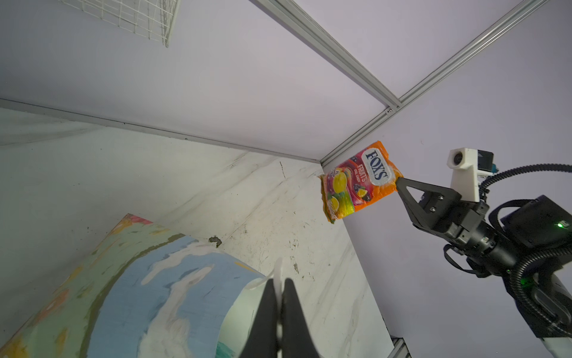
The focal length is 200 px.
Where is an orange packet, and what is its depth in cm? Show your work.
Position in the image: (362, 179)
Edges: (323, 204), (391, 162)
Size in the image = √((391 − 323)² + (204 − 162)²) = 80 px
Real size ≈ 13.2 cm
Depth = focal length × real size / size in the image = 200 × 13.2 / 80 = 33.0 cm
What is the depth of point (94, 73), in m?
0.39
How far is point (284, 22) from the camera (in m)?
0.39
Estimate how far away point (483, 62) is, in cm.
62.1
